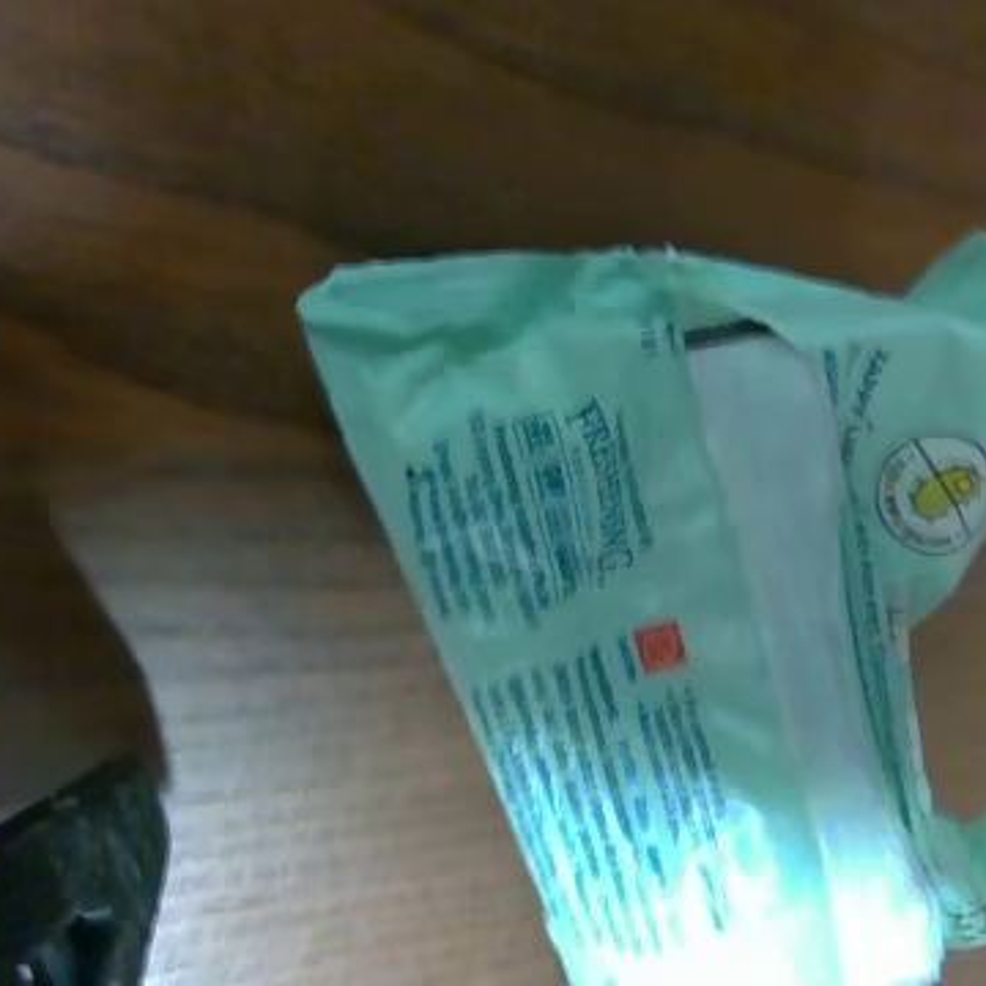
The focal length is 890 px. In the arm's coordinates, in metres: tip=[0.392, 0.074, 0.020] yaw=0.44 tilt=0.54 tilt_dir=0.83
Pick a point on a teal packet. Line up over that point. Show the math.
Teal packet: at (680, 442)
Spot straight below the gripper: (547, 797)
Error right in the picture ≈ 0.013 m
Error up in the picture ≈ 0.039 m
Picture right, in the arm's axes = (cos(yaw), sin(yaw)) = (cos(0.44), sin(0.44)) = (0.905, 0.426)
Picture up, in the arm's axes = (-sin(yaw), cos(yaw)) = (-0.426, 0.905)
Move = error right × picture right + error up × picture up = 0.013 × (0.905, 0.426) + 0.039 × (-0.426, 0.905) = (-0.005, 0.041) m
Target = tip + move = (0.392, 0.074) + (-0.005, 0.041) = (0.387, 0.115) m
Distance to move = √((-0.005)² + 0.041²) = 0.041 m
Already lined up (within 0.02 m)? 0.041 ≥ 0.02, so no
